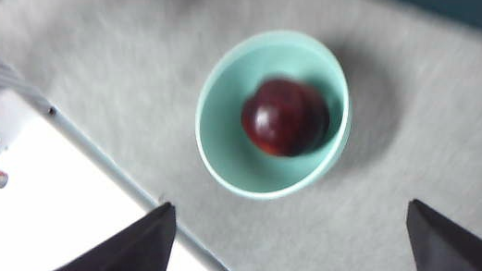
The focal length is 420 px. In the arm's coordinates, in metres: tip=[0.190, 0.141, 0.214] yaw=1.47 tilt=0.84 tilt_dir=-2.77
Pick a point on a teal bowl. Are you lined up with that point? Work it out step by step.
Teal bowl: at (256, 175)
Spot straight below the gripper: (413, 247)
Gap right in the image ≈ -0.106 m
Gap up in the image ≈ 0.050 m
Image right, in the arm's axes = (cos(yaw), sin(yaw)) = (cos(1.47), sin(1.47)) = (0.101, 0.995)
Image up, in the arm's axes = (-sin(yaw), cos(yaw)) = (-0.995, 0.101)
Move = gap right × image right + gap up × image up = -0.106 × (0.101, 0.995) + 0.050 × (-0.995, 0.101) = (-0.060, -0.100) m
New position = tip + move = (0.190, 0.141) + (-0.060, -0.100) = (0.130, 0.041) m
Length of the move = √((-0.060)² + (-0.100)²) = 0.117 m
Lined up (within 0.02 m)? 0.117 ≥ 0.02, so no
